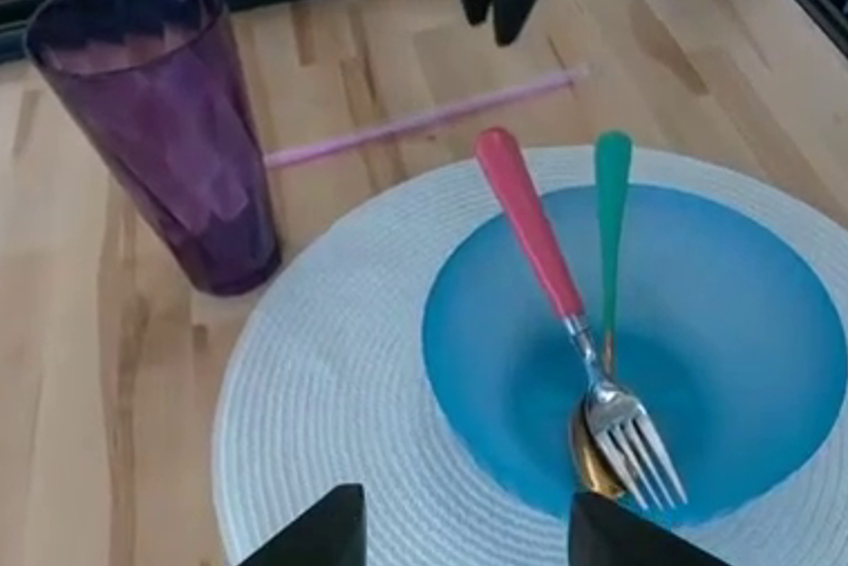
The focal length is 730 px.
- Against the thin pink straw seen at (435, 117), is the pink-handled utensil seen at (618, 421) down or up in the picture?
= down
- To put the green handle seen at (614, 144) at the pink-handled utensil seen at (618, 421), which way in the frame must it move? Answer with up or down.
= down
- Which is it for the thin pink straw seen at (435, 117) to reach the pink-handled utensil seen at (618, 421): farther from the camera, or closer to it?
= closer
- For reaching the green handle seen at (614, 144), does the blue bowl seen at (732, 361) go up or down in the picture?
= up
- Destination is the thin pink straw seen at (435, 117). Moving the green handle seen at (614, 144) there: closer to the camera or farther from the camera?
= farther
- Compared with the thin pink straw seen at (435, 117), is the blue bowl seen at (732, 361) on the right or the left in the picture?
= right
